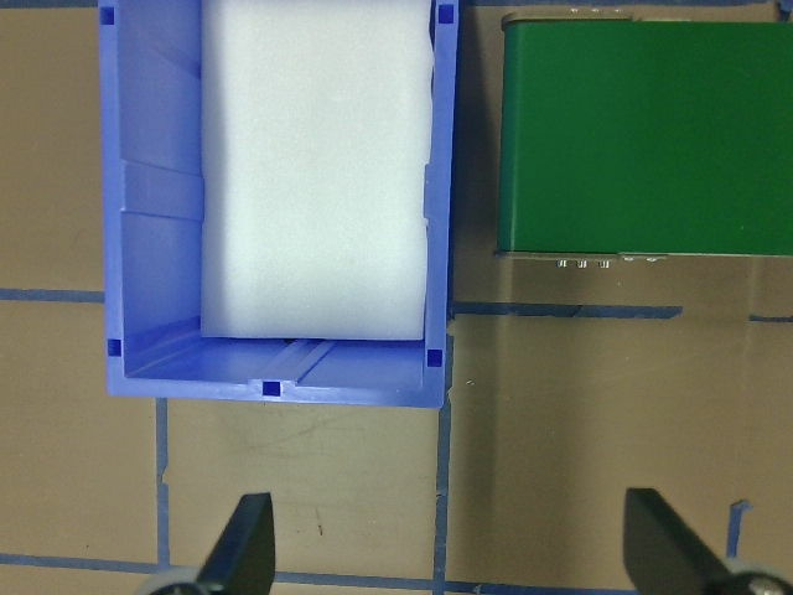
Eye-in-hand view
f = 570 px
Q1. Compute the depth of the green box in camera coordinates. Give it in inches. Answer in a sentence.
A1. It's roughly 14.8 in from the lens.

